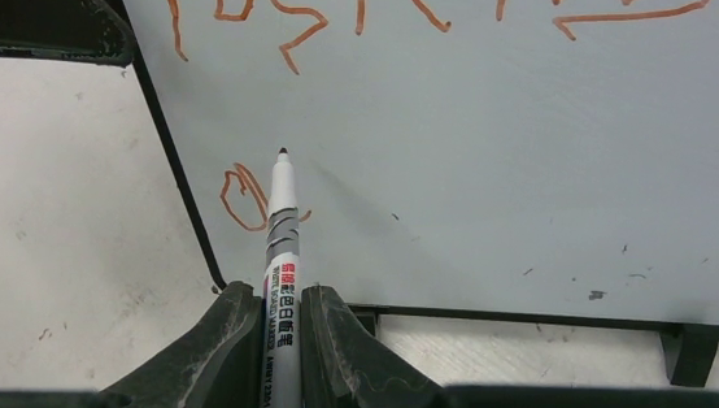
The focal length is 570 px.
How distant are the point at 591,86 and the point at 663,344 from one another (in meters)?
0.15

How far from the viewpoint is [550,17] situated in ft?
0.59

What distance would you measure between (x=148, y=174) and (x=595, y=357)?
292 millimetres

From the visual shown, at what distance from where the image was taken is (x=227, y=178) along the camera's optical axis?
0.24 meters

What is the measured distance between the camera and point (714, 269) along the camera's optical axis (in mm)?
230

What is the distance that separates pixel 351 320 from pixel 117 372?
0.26 metres

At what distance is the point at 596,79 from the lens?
0.19m

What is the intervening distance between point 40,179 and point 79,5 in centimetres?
25.9

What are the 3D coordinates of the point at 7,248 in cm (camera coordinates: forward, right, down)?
(37.5, -25.3, 3.2)

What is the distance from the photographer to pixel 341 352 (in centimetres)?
9.3

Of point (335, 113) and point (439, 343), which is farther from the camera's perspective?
point (439, 343)

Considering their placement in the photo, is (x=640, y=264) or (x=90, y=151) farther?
(x=90, y=151)

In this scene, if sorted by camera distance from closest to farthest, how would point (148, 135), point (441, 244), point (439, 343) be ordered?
point (441, 244), point (439, 343), point (148, 135)

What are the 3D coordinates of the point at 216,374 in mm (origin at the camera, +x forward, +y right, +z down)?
(79, -21, 25)

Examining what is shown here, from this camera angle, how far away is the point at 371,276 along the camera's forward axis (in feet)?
0.86

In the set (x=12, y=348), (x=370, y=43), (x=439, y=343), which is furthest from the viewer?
(x=12, y=348)

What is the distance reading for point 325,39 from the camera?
19.2 cm

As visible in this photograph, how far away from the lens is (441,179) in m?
0.22

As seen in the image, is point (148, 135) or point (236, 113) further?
point (148, 135)

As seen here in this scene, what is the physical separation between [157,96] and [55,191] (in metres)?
0.22

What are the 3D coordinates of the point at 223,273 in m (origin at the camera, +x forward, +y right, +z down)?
(0.281, -0.070, 0.036)

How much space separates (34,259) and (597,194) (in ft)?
1.15

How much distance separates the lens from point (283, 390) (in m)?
0.11
